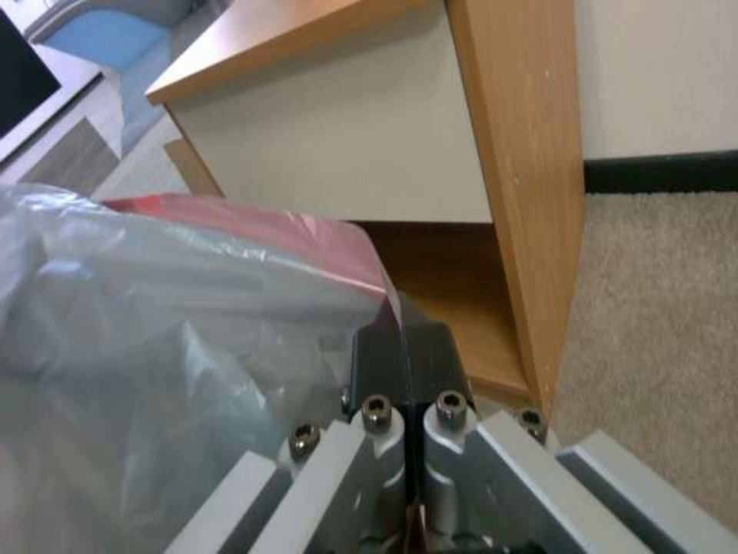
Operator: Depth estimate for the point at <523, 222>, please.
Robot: about 35.2 cm
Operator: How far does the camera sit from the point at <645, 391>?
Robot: about 47.9 cm
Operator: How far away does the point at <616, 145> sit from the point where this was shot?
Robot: about 62.3 cm
